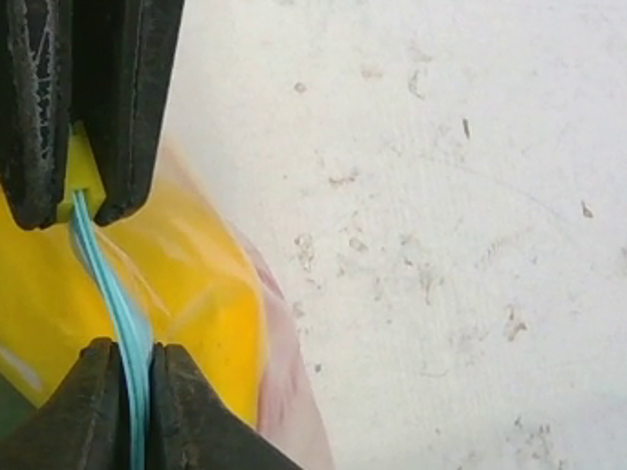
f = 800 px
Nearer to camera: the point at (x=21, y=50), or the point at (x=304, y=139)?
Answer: point at (x=21, y=50)
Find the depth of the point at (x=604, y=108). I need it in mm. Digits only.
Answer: 570
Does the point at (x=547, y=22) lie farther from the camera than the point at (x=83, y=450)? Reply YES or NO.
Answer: YES
